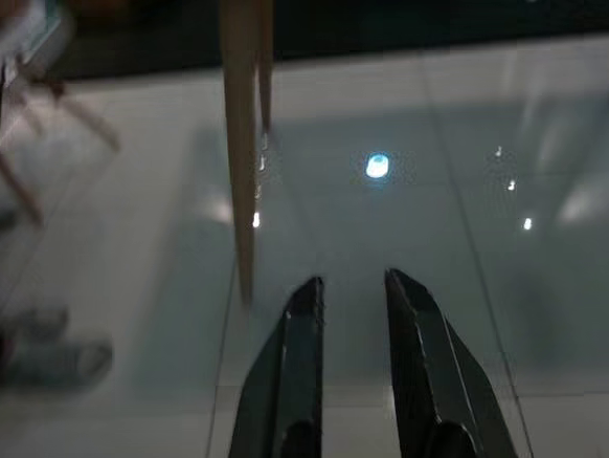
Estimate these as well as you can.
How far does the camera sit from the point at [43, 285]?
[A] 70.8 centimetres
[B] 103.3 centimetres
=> B
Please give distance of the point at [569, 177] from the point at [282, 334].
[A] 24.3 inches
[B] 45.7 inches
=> B
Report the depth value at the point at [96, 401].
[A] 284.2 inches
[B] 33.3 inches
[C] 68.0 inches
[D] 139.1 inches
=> B
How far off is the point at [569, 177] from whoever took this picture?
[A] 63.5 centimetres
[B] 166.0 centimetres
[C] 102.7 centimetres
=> C
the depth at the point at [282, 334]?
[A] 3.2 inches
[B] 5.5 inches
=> A
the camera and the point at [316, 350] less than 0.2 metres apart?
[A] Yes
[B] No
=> A
